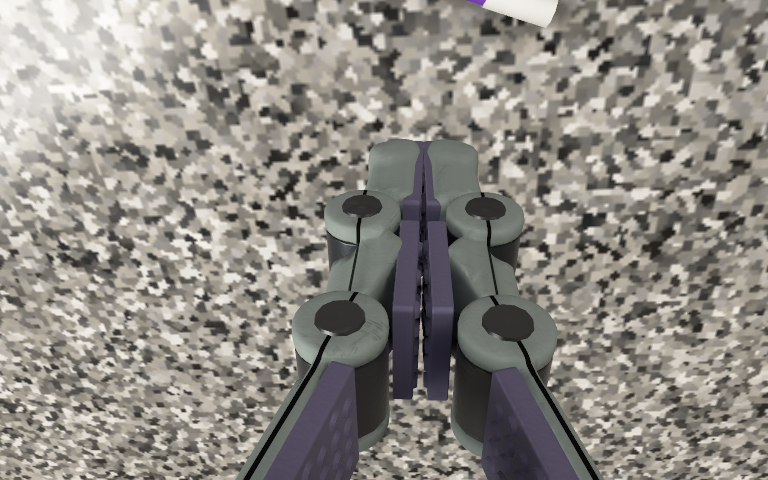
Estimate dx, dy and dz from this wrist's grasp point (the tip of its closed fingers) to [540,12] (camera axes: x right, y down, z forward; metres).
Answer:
(0.041, -0.068, 0.059)

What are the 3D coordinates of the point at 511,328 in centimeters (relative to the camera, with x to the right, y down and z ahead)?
(1.9, 1.3, 9.2)

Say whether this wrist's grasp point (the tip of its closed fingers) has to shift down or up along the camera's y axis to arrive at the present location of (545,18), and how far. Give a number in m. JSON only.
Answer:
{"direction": "up", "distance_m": 0.066}

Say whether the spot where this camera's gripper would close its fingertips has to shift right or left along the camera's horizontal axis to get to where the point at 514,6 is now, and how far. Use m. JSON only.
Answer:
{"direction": "right", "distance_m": 0.033}

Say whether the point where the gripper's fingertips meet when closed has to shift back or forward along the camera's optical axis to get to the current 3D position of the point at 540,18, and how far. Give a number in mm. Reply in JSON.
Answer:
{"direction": "forward", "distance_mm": 60}

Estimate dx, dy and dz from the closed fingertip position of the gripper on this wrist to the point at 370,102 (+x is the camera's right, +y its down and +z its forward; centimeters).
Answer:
(-1.4, -4.6, 9.1)

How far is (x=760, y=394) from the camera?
1.009ft

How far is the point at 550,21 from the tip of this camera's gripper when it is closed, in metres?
0.100

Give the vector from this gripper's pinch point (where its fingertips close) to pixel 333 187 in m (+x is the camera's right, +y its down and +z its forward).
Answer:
(-0.029, -0.016, 0.113)

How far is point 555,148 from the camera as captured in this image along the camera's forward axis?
237 mm

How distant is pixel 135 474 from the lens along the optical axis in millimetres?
375

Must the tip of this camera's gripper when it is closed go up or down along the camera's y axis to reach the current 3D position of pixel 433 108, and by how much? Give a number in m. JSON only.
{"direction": "up", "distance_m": 0.044}

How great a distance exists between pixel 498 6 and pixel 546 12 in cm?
1.5

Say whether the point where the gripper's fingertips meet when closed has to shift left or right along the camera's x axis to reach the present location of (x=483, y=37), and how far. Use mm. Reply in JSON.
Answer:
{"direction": "right", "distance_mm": 26}

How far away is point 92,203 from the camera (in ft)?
0.862

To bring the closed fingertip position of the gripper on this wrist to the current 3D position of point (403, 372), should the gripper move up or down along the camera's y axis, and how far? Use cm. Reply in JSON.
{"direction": "down", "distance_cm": 2.8}

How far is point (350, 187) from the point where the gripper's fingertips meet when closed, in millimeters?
115

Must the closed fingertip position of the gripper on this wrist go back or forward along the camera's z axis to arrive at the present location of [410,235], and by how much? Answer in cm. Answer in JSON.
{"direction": "back", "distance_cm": 2.5}
